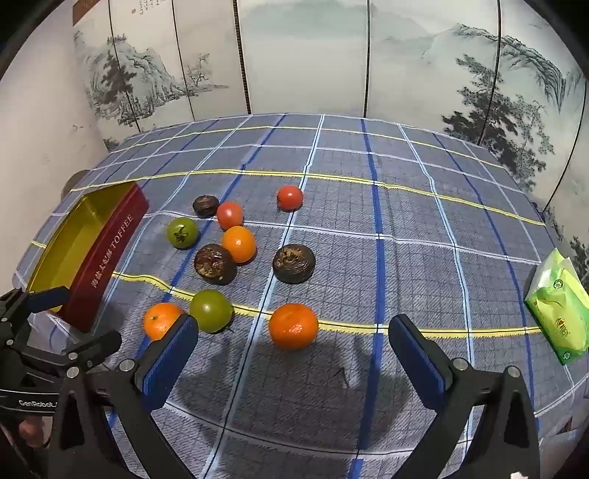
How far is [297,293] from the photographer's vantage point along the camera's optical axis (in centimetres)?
20.5

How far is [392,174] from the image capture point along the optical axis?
325 millimetres

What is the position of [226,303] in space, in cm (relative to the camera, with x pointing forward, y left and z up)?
(17.7, 5.4, -4.4)

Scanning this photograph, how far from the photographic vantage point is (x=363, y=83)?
0.663 m

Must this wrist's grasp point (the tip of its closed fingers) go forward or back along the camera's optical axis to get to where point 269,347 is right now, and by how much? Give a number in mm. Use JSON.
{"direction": "forward", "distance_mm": 45}

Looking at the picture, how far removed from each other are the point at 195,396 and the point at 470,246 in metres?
0.342

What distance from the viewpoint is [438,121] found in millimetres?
632

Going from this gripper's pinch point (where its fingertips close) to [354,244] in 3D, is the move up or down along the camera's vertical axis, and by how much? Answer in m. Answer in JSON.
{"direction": "up", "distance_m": 0.042}

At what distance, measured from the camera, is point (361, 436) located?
0.120 m

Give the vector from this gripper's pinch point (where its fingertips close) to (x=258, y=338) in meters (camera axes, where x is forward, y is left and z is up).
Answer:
(0.050, 0.029, -0.038)

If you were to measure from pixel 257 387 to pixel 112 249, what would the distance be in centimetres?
25.1

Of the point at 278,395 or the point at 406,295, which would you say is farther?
the point at 406,295

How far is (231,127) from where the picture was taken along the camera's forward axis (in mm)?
510

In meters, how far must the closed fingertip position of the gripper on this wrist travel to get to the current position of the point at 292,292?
0.077

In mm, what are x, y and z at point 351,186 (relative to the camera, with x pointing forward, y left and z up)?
(306, -84, 90)

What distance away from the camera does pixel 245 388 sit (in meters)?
0.152

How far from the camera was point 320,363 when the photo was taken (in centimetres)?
16.3

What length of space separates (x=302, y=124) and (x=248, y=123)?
14.7 cm

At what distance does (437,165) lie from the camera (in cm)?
35.3

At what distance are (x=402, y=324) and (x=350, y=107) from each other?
92.3 centimetres

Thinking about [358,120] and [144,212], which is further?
[358,120]

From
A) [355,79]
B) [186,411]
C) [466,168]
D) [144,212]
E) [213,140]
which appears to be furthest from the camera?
[355,79]

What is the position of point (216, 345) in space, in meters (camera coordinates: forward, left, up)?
(0.176, 0.065, -0.083)

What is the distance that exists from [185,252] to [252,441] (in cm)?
20.9

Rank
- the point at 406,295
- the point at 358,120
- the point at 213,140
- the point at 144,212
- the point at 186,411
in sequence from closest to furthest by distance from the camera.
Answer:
the point at 186,411, the point at 406,295, the point at 144,212, the point at 213,140, the point at 358,120

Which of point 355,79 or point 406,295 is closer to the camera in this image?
point 406,295

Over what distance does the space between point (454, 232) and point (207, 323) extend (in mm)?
302
